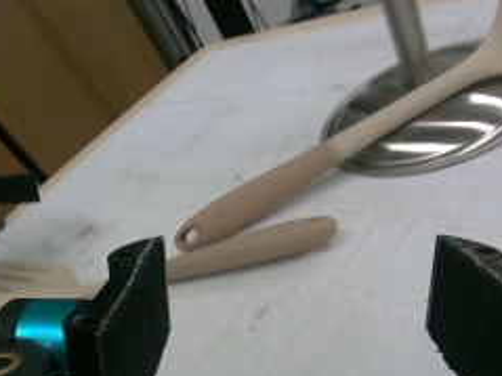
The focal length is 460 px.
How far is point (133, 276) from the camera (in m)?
0.086
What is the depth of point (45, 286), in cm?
34.8
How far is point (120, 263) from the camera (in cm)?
9.1
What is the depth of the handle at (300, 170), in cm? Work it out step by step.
Real span ≈ 21.0 cm
Edge pixels: (176, 245), (479, 64)
Apparent span = √((479 - 176)² + (245 - 64)²) = 353 px
Distance = focal length × real span / apparent span = 460 × 21.0 / 353 = 27.4 cm
